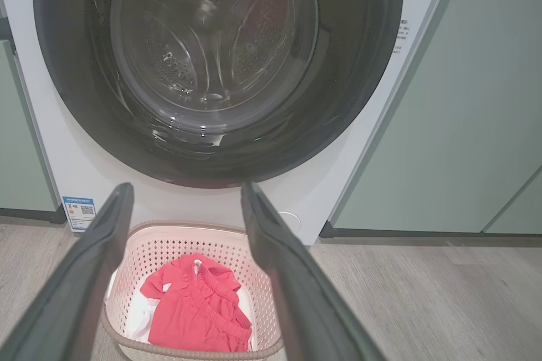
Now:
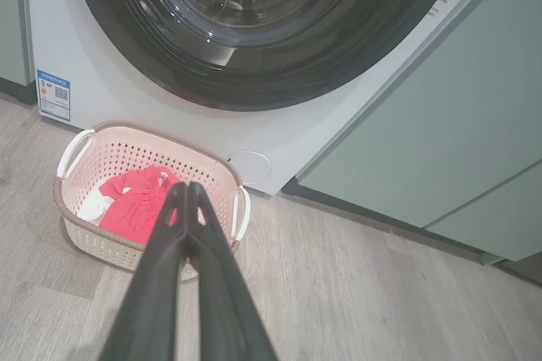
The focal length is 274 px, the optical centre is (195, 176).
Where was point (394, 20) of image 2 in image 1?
[363, 70]
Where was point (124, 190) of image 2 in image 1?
[165, 288]
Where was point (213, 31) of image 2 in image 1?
[205, 124]
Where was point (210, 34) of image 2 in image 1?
[203, 127]
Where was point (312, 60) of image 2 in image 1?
[301, 123]
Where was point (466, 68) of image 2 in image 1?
[452, 80]
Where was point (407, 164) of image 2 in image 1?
[435, 179]
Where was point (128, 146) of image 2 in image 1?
[157, 242]
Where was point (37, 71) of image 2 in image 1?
[62, 197]
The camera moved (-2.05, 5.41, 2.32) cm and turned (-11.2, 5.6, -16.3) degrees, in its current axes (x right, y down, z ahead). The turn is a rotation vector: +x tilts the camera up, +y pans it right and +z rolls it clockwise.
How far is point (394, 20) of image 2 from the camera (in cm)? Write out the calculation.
Same point in image 1: (363, 70)
Lens distortion: too large to triangulate
Depth ≈ 35.7 cm
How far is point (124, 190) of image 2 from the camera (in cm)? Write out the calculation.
Same point in image 1: (165, 288)
Lens distortion: small
Without the rotation = (165, 288) rotated by (11.2, -5.6, 16.3) degrees = (118, 216)
Parallax in y = 216 − 190 = 26 px
Pixels from centre = 216 − 176 = 40 px
Depth = (focal length × move down − pixels from centre × move ahead) ÷ parallax = (274 × 5.41 − 40 × 2.32) ÷ 26 = (1482.34 − 92.8) ÷ 26 = 1389.54 ÷ 26 = 53.4 cm
